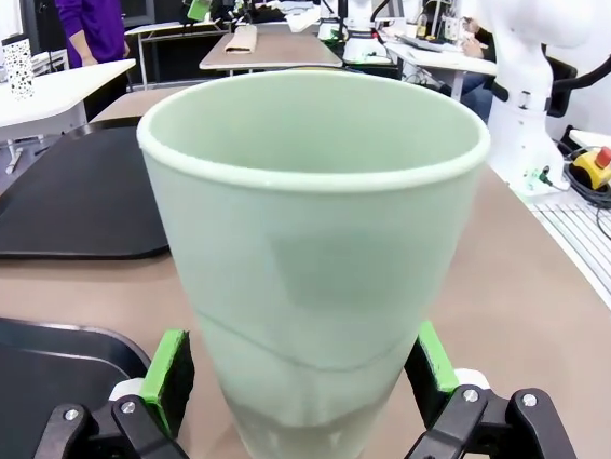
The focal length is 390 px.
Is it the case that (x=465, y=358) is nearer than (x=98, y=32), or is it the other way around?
(x=465, y=358)

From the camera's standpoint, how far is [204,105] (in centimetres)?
10.6

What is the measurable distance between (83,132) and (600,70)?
2.847ft

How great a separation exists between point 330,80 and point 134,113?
23.54 inches

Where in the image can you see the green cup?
(310, 253)

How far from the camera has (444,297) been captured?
258 millimetres

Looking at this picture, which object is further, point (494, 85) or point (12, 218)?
point (494, 85)

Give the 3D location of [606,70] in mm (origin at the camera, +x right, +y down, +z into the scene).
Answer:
(522, -273, 492)

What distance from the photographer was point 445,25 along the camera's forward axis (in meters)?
3.80

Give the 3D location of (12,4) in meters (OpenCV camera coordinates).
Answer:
(-3.580, -2.755, 3.220)

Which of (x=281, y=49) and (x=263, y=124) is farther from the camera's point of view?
(x=281, y=49)

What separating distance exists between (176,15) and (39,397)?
15.299 ft

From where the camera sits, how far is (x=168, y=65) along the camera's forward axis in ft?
12.59

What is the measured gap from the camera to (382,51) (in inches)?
64.37

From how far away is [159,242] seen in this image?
299 mm

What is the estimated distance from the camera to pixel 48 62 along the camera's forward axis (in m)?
2.77

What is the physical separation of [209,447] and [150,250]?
166mm

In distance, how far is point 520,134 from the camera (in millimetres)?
627
